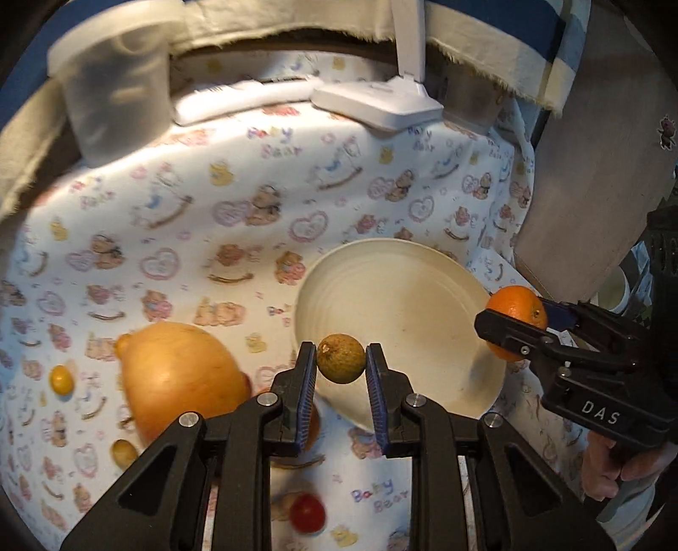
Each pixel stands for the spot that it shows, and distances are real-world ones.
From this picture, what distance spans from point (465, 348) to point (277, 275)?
0.19 metres

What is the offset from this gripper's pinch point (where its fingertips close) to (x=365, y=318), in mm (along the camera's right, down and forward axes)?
(25, -4, 96)

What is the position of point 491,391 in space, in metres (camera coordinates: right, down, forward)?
(0.127, 0.089, 0.173)

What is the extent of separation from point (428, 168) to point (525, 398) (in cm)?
25.1

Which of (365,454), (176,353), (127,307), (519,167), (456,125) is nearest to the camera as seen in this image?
(176,353)

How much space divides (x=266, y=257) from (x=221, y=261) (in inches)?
1.61

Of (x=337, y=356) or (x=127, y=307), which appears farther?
(x=127, y=307)

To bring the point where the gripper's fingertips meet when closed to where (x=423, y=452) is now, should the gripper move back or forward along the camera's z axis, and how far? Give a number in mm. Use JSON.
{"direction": "back", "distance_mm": 75}

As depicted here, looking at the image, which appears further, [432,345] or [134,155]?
[432,345]

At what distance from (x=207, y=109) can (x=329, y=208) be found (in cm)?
13.4

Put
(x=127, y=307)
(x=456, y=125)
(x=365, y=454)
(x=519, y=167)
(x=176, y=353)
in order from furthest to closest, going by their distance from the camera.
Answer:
(x=519, y=167)
(x=456, y=125)
(x=127, y=307)
(x=365, y=454)
(x=176, y=353)

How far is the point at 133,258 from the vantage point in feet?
0.51

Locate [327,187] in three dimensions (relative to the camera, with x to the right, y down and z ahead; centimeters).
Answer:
(-0.8, -7.6, 20.0)

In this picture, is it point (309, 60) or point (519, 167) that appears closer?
point (309, 60)

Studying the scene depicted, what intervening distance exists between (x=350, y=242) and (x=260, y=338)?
124 mm

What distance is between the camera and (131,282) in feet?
0.55

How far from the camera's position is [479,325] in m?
0.14

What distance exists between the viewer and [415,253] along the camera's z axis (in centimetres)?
26.6

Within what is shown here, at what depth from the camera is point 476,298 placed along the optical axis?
0.787 feet

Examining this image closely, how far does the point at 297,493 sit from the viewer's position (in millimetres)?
133

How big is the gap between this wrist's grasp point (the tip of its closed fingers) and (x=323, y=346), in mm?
13

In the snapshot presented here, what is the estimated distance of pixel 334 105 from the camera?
0.17 m

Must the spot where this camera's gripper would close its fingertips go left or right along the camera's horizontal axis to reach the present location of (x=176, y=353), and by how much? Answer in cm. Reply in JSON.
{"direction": "left", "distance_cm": 7.8}

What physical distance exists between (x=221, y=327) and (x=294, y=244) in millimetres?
98

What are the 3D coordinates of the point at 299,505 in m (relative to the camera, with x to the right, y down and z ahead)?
(-0.024, 0.139, 0.117)

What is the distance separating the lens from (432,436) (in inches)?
2.38

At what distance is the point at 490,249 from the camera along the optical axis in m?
0.38
